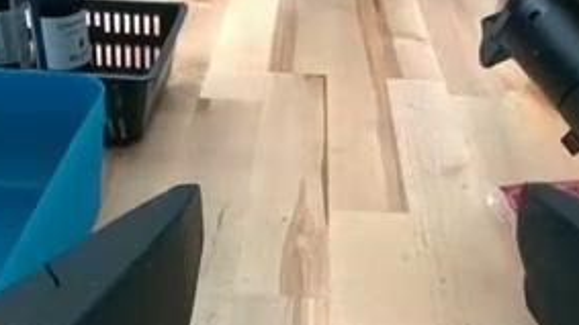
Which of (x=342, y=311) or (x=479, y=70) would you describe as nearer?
(x=342, y=311)

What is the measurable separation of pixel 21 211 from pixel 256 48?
0.24 metres

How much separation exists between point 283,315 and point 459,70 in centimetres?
27.8

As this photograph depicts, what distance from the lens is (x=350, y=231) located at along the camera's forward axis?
0.34 metres

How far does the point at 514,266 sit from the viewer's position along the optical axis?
12.91 inches

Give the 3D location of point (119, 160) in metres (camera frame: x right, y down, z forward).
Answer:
(-0.098, -0.002, 0.388)

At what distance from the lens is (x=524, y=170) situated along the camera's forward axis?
395 mm

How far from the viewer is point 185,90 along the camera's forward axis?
1.498 ft

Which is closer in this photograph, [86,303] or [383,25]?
[86,303]

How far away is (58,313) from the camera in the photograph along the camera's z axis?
6.6cm

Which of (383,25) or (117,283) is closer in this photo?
(117,283)

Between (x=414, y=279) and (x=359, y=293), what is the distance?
0.03 m

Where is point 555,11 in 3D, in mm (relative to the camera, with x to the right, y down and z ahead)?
(122, -69, 294)

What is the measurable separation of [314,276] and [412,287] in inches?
1.81

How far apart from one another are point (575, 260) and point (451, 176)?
303mm

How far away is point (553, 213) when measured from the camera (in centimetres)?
9.5

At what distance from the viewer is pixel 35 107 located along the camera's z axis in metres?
0.34

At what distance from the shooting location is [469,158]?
40.3 centimetres

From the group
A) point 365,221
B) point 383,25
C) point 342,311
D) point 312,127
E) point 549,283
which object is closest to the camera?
point 549,283

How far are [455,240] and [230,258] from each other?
0.376 feet

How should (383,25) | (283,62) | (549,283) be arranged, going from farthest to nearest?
1. (383,25)
2. (283,62)
3. (549,283)

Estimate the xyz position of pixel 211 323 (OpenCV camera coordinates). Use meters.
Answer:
(-0.033, 0.068, 0.293)

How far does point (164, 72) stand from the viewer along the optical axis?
42.0 cm
